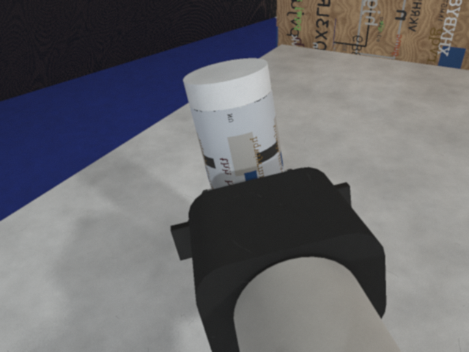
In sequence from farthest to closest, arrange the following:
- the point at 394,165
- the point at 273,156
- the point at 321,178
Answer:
1. the point at 394,165
2. the point at 273,156
3. the point at 321,178

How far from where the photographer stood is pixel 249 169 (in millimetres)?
235

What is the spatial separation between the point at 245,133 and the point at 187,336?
156mm

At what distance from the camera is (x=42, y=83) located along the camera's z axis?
9.817 feet

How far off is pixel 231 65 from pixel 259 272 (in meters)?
0.134

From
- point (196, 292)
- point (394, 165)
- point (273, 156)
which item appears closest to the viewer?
point (196, 292)

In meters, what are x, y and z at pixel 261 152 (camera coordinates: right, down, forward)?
(0.016, -0.014, 0.233)

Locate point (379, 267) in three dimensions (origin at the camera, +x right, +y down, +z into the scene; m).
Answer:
(0.060, 0.038, 0.165)

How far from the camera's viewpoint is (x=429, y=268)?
1.072 ft

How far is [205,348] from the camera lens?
0.913 feet

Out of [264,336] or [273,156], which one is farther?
[273,156]

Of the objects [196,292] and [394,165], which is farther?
[394,165]

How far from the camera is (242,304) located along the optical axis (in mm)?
152

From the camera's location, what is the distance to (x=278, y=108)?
1.907 feet

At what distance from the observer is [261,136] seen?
23.0 cm

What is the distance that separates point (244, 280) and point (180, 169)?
31.5 centimetres

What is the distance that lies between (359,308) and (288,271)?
2.7 cm

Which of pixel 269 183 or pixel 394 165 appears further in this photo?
pixel 394 165

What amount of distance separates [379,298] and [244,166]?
0.102 m

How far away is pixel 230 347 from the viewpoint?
172mm

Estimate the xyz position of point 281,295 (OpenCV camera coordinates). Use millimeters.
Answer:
(16, 41, 139)

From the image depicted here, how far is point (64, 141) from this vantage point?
2.328m

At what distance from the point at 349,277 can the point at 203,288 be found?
0.183 ft
